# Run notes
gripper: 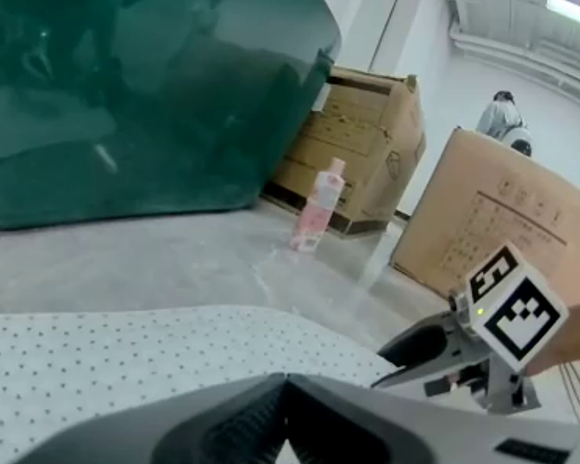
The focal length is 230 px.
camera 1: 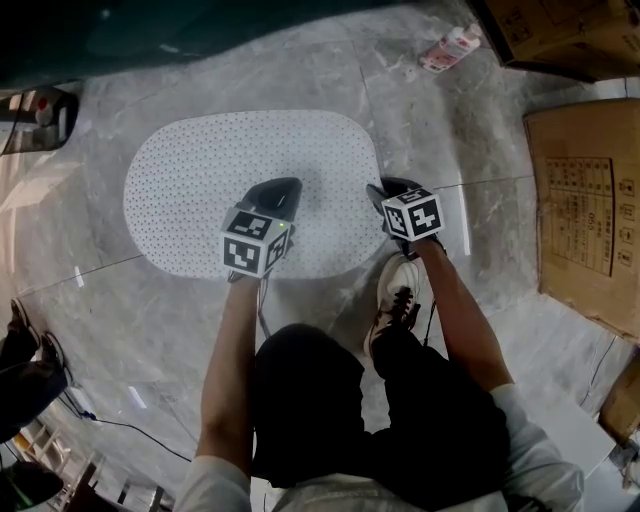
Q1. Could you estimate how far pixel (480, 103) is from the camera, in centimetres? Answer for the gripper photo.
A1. The depth of pixel (480, 103) is 224.6 cm.

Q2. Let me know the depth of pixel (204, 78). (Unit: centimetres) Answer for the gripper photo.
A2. Along the camera's viewing axis, pixel (204, 78) is 32.1 cm out.

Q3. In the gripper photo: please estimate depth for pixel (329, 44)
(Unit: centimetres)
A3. Pixel (329, 44) lies at roughly 49.5 cm from the camera.

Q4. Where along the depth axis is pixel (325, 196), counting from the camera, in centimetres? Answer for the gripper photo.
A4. From where the picture was taken, pixel (325, 196) is about 48.0 cm away.

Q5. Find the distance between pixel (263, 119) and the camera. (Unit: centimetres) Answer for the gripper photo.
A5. The depth of pixel (263, 119) is 48.3 cm.

